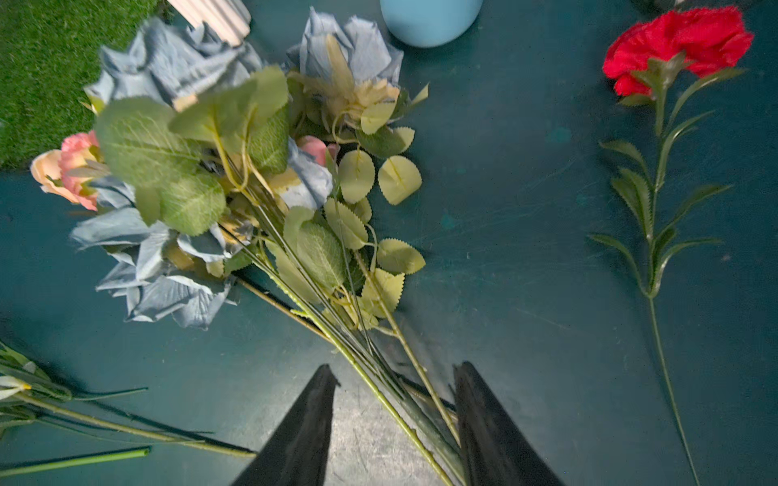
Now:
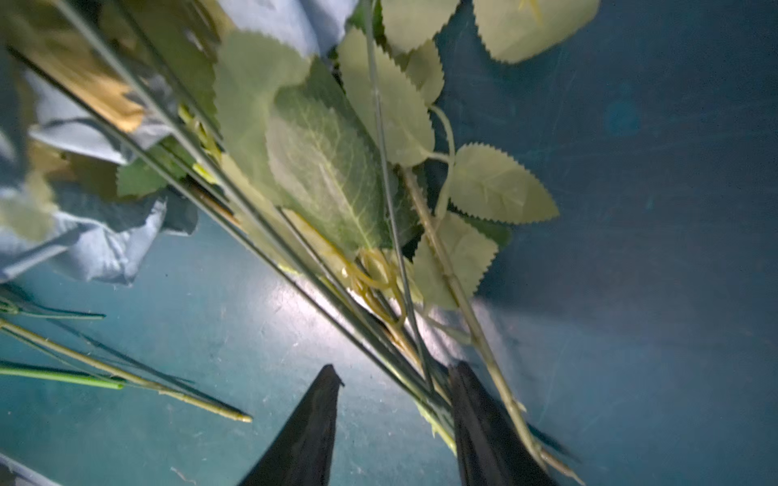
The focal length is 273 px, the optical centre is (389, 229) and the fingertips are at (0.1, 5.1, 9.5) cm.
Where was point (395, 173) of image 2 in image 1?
[350, 253]
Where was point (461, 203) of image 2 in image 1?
[383, 265]
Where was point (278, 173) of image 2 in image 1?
[300, 252]
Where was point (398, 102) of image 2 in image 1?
[350, 223]
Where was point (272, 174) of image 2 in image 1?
[294, 257]
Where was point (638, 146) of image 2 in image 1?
[456, 232]
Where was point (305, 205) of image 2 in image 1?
[310, 266]
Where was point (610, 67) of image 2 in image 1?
[438, 202]
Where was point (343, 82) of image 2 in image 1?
[326, 218]
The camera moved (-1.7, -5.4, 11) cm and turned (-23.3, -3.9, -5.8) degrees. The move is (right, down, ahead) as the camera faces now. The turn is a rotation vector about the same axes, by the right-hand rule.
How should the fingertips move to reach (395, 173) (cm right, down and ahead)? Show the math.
Same point in image 1: (350, 253)
Lens distortion: small, but non-square pixels can throw off triangulation
Estimated depth: about 9.9 cm
Right of the camera = (x - centre x) * depth / focal length = (395 - 389) * 9.9 / 273 = 0.2 cm
Down from the camera = (y - centre y) * depth / focal length = (173 - 229) * 9.9 / 273 = -2.0 cm
Offset = (right, down, depth) - fingertips = (0.2, -2.0, 9.9) - (0.1, 5.1, 9.5) = (0.1, -7.1, 0.4) cm
Would the fingertips close on that exact spot? no
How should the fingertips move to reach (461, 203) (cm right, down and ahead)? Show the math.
Same point in image 1: (383, 265)
Lens distortion: small
Without the rotation = (383, 265) rotated by (23.3, 3.9, 5.8) degrees = (404, 152)
Disparity in x = 404 - 461 = -57 px
Pixels from centre = 404 - 389 = 15 px
Depth = (focal length * move right - pixels from centre * move ahead) / disparity = (273 * (-1.7) - 15 * 11) / (-57) = (-464.1 - 165) / (-57) = -629.1 / (-57) = 11.0 cm
Right of the camera = (x - centre x) * depth / focal length = (461 - 389) * 11.0 / 273 = 2.9 cm
Down from the camera = (y - centre y) * depth / focal length = (203 - 229) * 11.0 / 273 = -1.0 cm
Offset = (right, down, depth) - fingertips = (2.9, -1.0, 11.0) - (0.1, 5.1, 9.5) = (2.8, -6.1, 1.5) cm
Would the fingertips close on that exact spot? no
